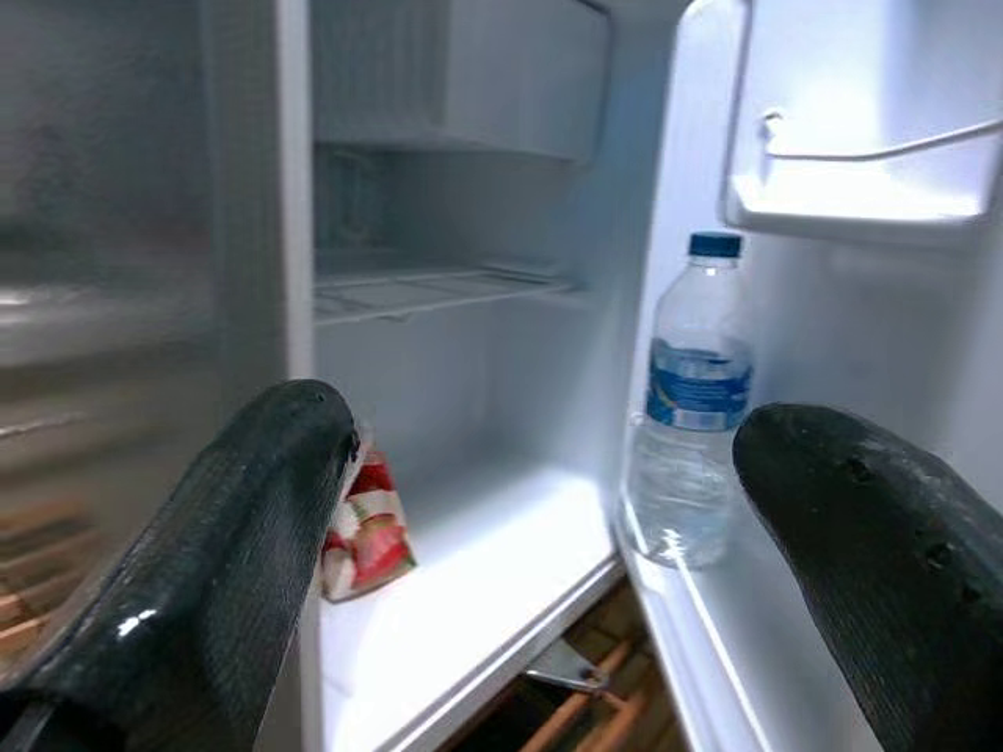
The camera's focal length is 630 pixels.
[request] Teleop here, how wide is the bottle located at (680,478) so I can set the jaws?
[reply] 5.5 cm
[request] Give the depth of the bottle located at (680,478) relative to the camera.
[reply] 37.8 cm
